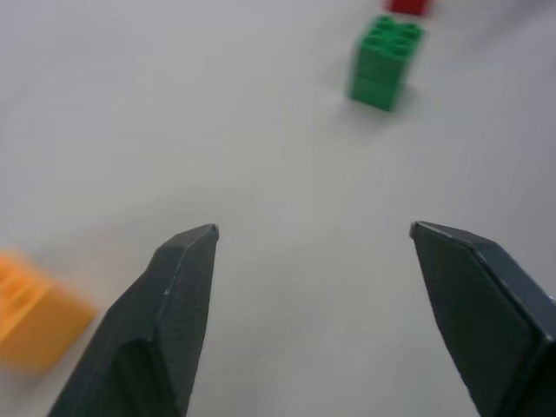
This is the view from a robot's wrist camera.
Tell me the distance from the viewpoint to the spot at pixel x=331, y=109. About 215 mm
Please tell me the depth of the spot at pixel x=21, y=301 as seen from the camera. About 124 mm
Find how much deeper the spot at pixel x=64, y=323 is than the spot at pixel x=485, y=268 in this image. About 71 mm
how far away is the spot at pixel x=458, y=233 from the camera in this shot About 84 mm
How much is the distance from the spot at pixel x=508, y=284 to the spot at pixel x=331, y=109? About 170 mm
What's the distance to the spot at pixel x=508, y=284 from the camera position? About 63 mm
Tell me how far into the scene the spot at pixel x=89, y=309 sits, measured from the camera. About 148 mm
How far is the spot at pixel x=89, y=309 to the spot at pixel x=21, y=301? About 28 mm
